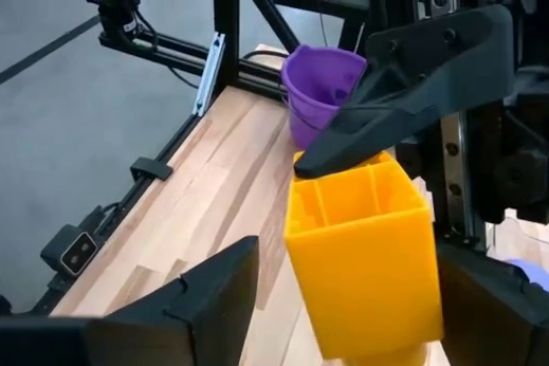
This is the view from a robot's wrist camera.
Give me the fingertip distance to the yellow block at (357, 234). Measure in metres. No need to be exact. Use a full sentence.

Measured at the fingertips, my distance to the yellow block at (357, 234) is 0.04 metres.

